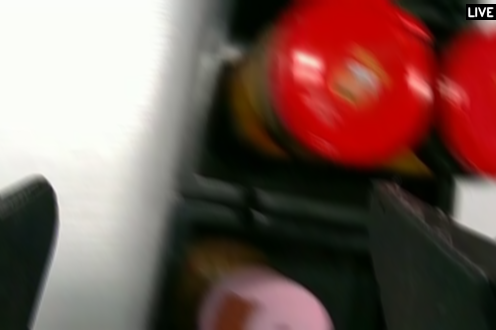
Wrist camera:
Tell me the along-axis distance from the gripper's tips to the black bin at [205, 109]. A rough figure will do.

About 3 inches along the axis.

